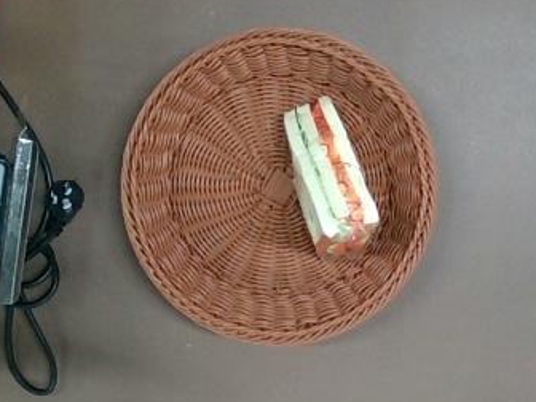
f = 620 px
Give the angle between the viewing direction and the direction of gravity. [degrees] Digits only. 4
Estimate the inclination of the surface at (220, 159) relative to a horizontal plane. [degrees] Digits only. 6
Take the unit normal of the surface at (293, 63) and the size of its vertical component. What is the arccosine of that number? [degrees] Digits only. 41
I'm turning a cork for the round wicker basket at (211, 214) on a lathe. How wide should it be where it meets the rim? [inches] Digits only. 10.8
